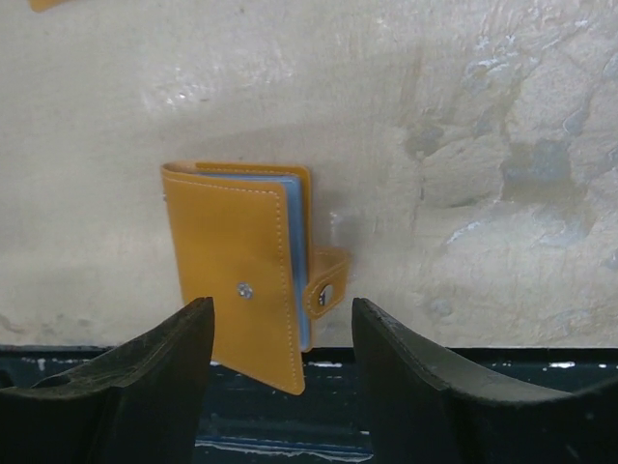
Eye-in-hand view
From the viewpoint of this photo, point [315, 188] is 19.7 cm away.
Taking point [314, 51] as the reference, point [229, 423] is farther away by 8.8 cm.
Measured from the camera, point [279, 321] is 18.6 cm away.
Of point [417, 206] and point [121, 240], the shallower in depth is point [417, 206].
